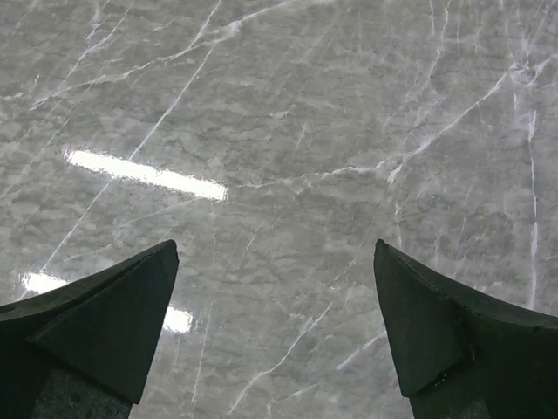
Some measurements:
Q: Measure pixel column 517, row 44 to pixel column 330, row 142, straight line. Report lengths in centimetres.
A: ~21.6cm
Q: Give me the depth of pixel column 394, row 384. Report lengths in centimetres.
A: ~30.2cm
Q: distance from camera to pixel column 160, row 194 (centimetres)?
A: ~32.4cm
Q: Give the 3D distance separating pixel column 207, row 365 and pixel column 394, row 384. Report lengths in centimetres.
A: ~16.7cm
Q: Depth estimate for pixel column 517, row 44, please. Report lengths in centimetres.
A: ~34.0cm
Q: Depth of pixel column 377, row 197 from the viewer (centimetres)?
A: ~32.2cm
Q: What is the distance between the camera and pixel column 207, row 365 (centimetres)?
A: ~30.5cm
